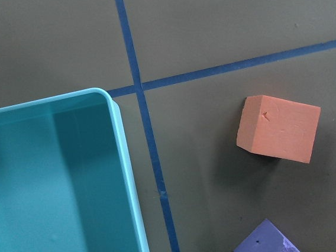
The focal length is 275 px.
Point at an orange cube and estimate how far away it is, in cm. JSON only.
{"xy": [278, 128], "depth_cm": 28.8}
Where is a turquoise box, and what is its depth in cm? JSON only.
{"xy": [49, 175], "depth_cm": 33.7}
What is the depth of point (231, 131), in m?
0.346
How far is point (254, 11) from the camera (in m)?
0.342
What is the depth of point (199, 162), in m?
0.345
